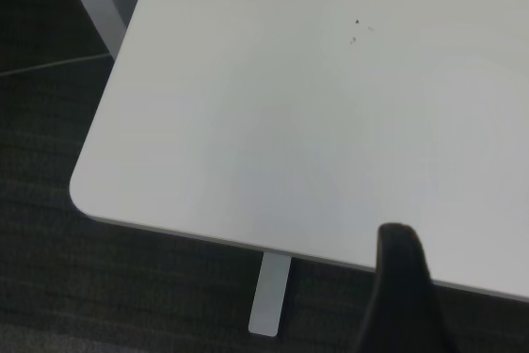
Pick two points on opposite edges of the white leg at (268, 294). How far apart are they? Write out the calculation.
Actual size: about 6.8 cm
Edge pixels: (255, 292), (283, 297)
Apparent size = sqrt((283 - 255)^2 + (297 - 292)^2) = 28 px
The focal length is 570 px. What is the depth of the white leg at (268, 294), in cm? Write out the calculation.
Depth = focal length * actual size / apparent size = 570 * 6.8 / 28 = 138.4 cm
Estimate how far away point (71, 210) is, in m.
1.489
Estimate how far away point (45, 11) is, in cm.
177.7
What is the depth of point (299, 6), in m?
0.573
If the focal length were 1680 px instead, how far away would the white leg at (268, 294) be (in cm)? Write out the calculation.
Depth = focal length * actual size / apparent size = 1680 * 6.8 / 28 = 408.0 cm
